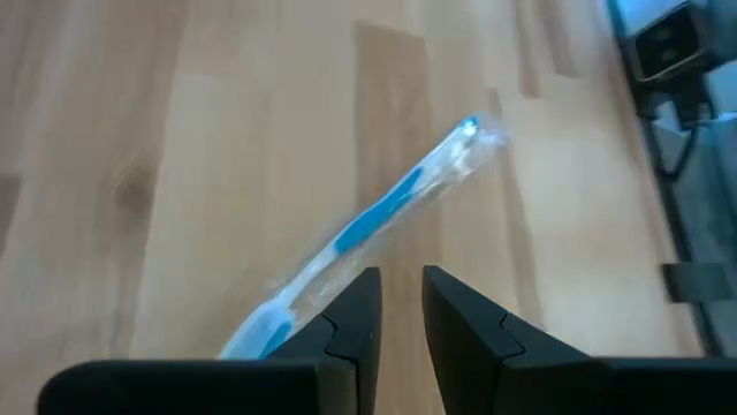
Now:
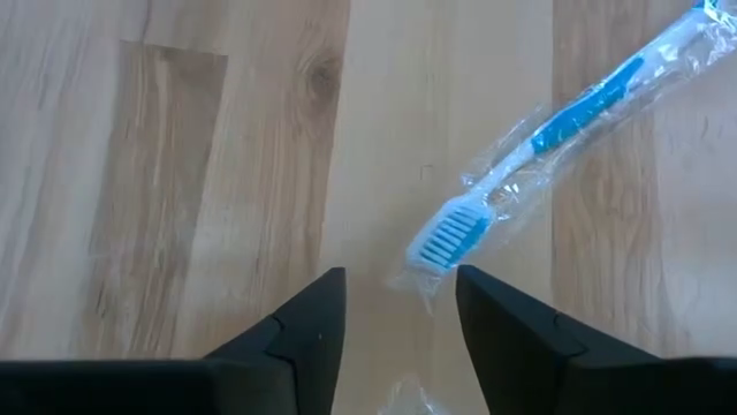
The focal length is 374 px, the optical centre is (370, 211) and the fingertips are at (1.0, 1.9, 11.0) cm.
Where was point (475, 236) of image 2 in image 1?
[277, 340]
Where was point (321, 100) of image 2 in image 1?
[133, 215]
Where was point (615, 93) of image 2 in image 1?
[402, 199]
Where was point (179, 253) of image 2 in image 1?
out of view
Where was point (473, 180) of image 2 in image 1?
[283, 283]
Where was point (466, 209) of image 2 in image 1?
[273, 315]
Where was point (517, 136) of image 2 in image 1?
[324, 238]
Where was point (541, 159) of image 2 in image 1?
[345, 257]
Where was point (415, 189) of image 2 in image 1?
[228, 297]
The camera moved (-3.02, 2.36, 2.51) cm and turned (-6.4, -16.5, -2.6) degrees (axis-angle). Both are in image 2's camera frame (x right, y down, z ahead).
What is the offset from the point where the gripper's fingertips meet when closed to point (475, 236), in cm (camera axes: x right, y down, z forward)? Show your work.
In image 1: (277, 340)
Lens distortion: small
With the camera's turn undone = (277, 340) rotated by (6.4, 16.5, 2.6) degrees = (383, 290)
Disparity in x = 383 - 475 = -92 px
Pixels from centre = 383 - 370 = 13 px
Depth = (focal length * move right - pixels from centre * move ahead) / disparity = (374 * (-3.02) - 13 * 2.51) / (-92) = (-1129.48 - 32.63) / (-92) = -1162.11 / (-92) = 12.6 cm
Right of the camera = (x - centre x) * depth / focal length = (475 - 370) * 12.6 / 374 = 3.5 cm
Down from the camera = (y - centre y) * depth / focal length = (236 - 211) * 12.6 / 374 = 0.8 cm
Offset = (right, down, depth) - fingertips = (3.5, 0.8, 12.6) - (1.0, 1.9, 11.0) = (2.5, -1.1, 1.6) cm
Would closing now pinch that exact spot? no
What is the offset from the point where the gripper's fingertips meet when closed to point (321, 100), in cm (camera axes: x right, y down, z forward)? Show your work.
In image 1: (133, 215)
Lens distortion: small
With the camera's turn undone = (133, 215) rotated by (6.4, 16.5, 2.6) degrees = (264, 168)
Disparity in y = 168 - 100 = 68 px
Pixels from centre = 168 - 211 = -43 px
Depth = (focal length * move down - pixels from centre * move ahead) / disparity = (374 * 2.36 - (-43) * 2.51) / 68 = (882.64 - (-107.93)) / 68 = 990.57 / 68 = 14.6 cm
Right of the camera = (x - centre x) * depth / focal length = (321 - 370) * 14.6 / 374 = -1.9 cm
Down from the camera = (y - centre y) * depth / focal length = (100 - 211) * 14.6 / 374 = -4.3 cm
Offset = (right, down, depth) - fingertips = (-1.9, -4.3, 14.6) - (1.0, 1.9, 11.0) = (-2.9, -6.2, 3.6) cm
Would closing now pinch that exact spot? no
